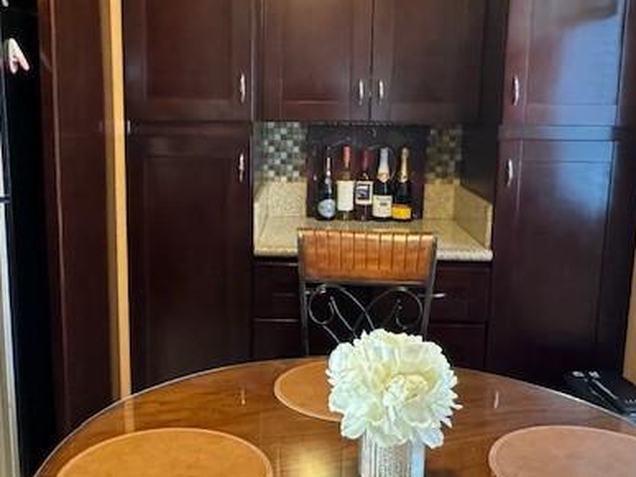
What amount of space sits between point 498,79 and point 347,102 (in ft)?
1.79

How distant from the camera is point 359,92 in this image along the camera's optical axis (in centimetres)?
257

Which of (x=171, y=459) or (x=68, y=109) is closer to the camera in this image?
(x=171, y=459)

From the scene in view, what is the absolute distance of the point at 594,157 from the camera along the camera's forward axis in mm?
2377

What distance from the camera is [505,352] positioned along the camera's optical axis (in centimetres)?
251

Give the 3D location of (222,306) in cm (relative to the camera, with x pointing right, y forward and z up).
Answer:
(-35, 249, -25)

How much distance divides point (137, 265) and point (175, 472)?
1.49 metres

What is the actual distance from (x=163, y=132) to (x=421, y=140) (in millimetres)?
1111

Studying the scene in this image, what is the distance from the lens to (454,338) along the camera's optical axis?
8.26 ft

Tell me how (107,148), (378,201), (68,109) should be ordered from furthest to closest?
(378,201), (107,148), (68,109)

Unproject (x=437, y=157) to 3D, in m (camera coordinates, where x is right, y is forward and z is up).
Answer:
(0.50, 2.92, 0.35)

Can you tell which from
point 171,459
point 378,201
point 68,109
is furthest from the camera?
point 378,201

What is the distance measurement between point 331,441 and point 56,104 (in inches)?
46.9

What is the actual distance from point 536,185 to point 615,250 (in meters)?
0.37

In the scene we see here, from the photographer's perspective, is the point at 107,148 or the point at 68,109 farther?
the point at 107,148

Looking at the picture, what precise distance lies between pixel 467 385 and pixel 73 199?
1.22 meters

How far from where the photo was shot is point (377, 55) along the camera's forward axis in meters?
2.55

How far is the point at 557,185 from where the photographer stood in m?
2.39

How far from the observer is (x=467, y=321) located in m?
2.50

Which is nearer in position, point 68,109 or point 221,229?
point 68,109

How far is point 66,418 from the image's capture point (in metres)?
1.96

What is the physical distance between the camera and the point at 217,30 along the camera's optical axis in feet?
7.69

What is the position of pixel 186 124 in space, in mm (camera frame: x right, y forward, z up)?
(-472, 2391, 410)
